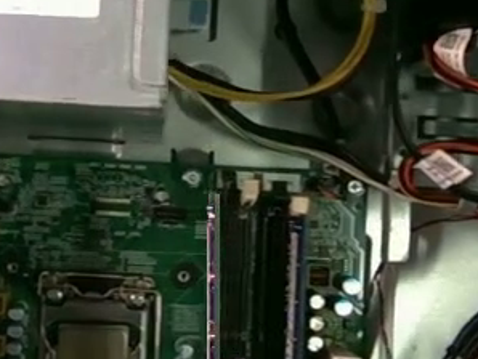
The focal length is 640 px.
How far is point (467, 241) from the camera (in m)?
0.302
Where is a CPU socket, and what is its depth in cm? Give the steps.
Position in the image: (101, 319)
Endpoints: (44, 351), (157, 353)
Size in the image = √((157 - 44)² + (353 - 351)²) = 113 px
Real size ≈ 4.8 cm
Depth = focal length · real size / size in the image = 640 · 4.8 / 113 = 27.2 cm
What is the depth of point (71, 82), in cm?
14.3
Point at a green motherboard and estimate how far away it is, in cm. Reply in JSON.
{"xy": [18, 310], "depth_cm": 27.2}
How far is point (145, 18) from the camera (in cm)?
14.3
